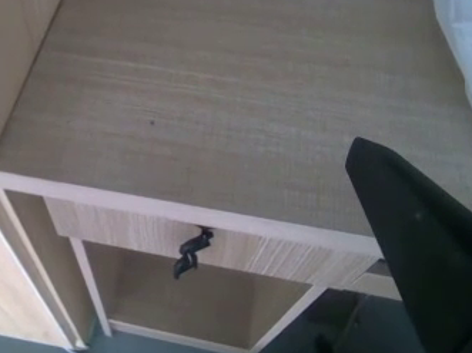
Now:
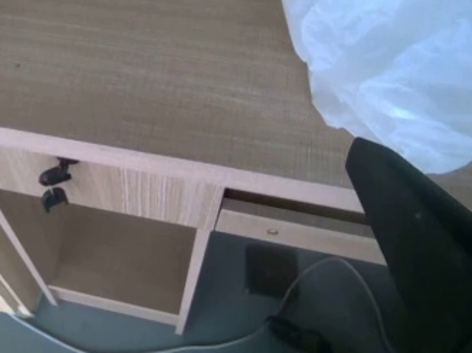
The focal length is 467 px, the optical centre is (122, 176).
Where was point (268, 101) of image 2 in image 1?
[437, 165]
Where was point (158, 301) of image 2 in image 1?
[224, 335]
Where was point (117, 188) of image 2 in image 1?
[250, 252]
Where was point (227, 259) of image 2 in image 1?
hidden
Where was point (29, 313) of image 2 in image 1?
[84, 346]
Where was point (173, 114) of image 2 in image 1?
[337, 181]
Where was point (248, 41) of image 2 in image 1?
[399, 93]
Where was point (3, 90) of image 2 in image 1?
[144, 153]
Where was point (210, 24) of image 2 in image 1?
[354, 74]
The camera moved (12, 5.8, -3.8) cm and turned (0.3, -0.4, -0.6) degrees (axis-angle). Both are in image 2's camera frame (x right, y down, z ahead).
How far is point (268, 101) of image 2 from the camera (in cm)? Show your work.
In image 1: (437, 165)
Lens distortion: small
Without the rotation = (437, 165) rotated by (-0.3, 0.4, 0.6) degrees = (442, 171)
Shift in x = 442 − 268 = 174 px
Pixels from centre = 442 − 122 = 320 px
Depth = (focal length × move right − pixels from centre × move ahead) / shift = (467 × 12 − 320 × (-3.8)) / 174 = (5604 − (-1216)) / 174 = 6820 / 174 = 39.2 cm
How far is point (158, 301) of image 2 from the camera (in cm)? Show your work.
In image 1: (224, 335)
Lens distortion: small
Without the rotation = (224, 335) rotated by (-0.3, 0.4, 0.6) degrees = (226, 339)
Shift in x = 226 − 158 = 68 px
Pixels from centre = 226 − 122 = 104 px
Depth = (focal length × move right − pixels from centre × move ahead) / shift = (467 × 12 − 104 × (-3.8)) / 68 = (5604 − (-395.2)) / 68 = 5999.2 / 68 = 88.2 cm
